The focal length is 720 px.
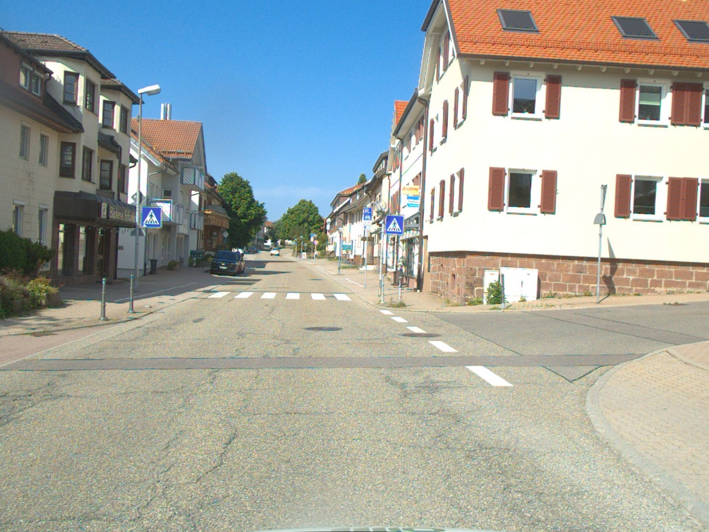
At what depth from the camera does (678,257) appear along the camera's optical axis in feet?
74.6

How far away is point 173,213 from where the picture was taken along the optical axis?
4489cm

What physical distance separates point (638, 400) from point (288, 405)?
3743 millimetres

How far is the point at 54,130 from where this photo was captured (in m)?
27.6

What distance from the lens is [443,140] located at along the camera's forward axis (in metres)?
27.6

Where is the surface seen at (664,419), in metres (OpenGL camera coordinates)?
(2.92, -1.38, -6.78)

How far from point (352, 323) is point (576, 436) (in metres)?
10.6

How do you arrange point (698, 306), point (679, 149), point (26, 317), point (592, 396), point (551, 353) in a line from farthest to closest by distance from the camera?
point (679, 149) > point (698, 306) > point (26, 317) > point (551, 353) > point (592, 396)

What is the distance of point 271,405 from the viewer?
7.36 metres

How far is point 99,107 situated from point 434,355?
24732 mm

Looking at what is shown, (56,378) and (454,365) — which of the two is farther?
(454,365)

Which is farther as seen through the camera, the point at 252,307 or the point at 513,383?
the point at 252,307

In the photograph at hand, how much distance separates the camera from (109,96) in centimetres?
3403

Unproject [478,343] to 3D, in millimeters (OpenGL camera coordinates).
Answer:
(2191, -1304, -12642)

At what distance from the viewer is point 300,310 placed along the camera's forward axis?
2095cm

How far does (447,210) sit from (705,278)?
868 cm

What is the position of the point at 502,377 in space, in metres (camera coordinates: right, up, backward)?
(1.87, -1.35, -9.05)

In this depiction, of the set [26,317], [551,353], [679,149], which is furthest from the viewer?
[679,149]

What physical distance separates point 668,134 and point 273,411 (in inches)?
773

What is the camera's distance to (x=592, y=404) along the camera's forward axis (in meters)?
7.49

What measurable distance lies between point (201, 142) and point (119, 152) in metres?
20.3

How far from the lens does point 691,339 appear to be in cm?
1294

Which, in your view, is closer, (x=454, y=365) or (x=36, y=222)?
(x=454, y=365)
